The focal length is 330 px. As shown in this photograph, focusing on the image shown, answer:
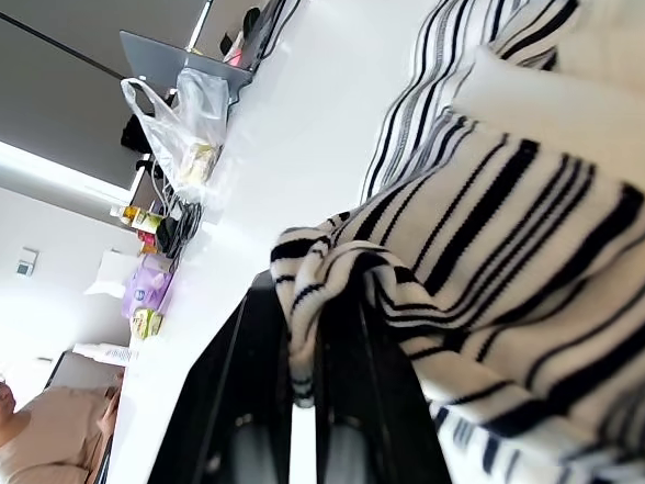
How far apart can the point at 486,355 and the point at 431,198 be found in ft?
0.168

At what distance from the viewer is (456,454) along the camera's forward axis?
8.2cm

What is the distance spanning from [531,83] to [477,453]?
0.108 m

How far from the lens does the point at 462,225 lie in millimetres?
101

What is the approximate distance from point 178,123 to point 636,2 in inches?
28.50

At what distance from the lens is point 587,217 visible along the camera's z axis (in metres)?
0.081

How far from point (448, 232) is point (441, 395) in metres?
0.047

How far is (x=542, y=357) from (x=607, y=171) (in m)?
0.047

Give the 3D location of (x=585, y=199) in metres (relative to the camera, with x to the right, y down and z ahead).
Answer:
(0.064, -0.010, 0.083)

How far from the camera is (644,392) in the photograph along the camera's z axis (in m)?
0.067

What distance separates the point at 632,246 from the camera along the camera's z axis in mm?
76

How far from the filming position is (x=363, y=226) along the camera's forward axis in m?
0.111

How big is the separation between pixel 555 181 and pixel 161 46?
75.1 centimetres

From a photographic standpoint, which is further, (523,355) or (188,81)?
(188,81)

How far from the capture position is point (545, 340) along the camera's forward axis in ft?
0.254

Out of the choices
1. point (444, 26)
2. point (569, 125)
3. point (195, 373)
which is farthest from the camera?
point (444, 26)

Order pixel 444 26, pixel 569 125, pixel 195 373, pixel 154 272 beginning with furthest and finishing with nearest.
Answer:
pixel 154 272 → pixel 444 26 → pixel 569 125 → pixel 195 373

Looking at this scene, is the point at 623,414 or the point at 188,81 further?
the point at 188,81

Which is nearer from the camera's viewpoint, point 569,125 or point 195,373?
point 195,373

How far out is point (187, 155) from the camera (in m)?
0.706

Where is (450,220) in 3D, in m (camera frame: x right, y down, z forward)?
(0.039, -0.007, 0.104)

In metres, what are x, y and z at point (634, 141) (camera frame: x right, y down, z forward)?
(0.077, -0.025, 0.085)

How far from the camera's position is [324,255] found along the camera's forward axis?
7.7cm
